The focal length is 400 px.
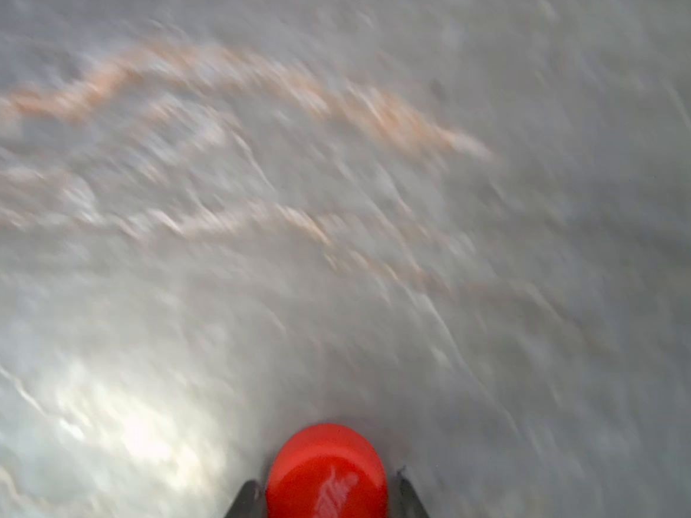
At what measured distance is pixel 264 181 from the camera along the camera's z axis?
10.1 cm

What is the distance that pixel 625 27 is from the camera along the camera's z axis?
0.107m

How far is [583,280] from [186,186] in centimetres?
10.2

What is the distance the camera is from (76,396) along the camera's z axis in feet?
0.312

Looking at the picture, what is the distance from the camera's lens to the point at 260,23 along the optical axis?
10.4cm

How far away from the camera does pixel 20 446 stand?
0.094 meters

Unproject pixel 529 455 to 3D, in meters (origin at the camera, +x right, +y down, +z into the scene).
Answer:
(0.045, 0.045, 0.098)

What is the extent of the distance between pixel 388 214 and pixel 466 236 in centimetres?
2.0

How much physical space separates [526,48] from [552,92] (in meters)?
0.012

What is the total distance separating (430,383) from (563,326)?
0.116 feet

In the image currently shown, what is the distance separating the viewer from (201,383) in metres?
0.096

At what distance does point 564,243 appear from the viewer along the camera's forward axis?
103 mm

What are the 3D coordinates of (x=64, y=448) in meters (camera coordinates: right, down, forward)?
(-0.071, 0.045, 0.094)

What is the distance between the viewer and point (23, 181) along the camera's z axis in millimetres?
99

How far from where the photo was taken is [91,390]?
0.313ft

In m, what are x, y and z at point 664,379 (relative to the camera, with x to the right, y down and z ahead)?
(0.078, 0.028, 0.101)

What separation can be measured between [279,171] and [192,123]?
25 mm

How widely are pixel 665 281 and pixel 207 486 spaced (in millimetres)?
123
